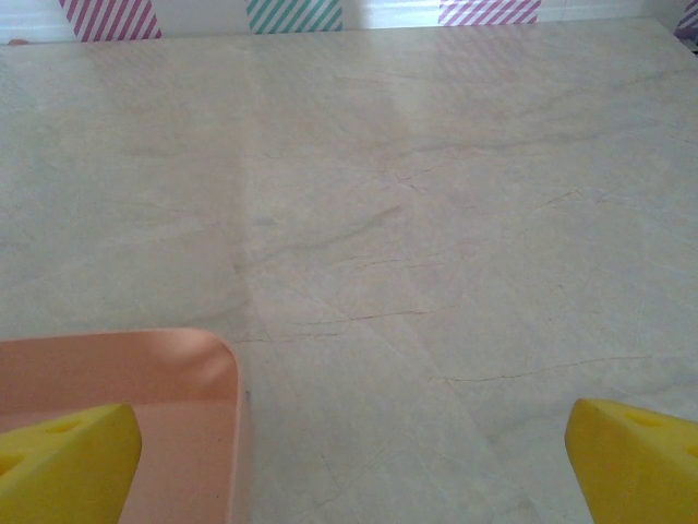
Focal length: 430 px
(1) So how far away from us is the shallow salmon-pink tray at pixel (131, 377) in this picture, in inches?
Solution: approx. 6.2 in
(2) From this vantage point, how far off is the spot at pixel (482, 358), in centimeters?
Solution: approx. 17.7 cm
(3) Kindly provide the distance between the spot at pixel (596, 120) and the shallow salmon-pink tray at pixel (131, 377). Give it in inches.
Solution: approx. 12.2 in
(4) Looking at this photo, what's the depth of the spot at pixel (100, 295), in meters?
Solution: approx. 0.209 m
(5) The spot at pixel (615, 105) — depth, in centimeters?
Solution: approx. 29.5 cm
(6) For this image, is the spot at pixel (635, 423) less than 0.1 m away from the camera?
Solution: yes
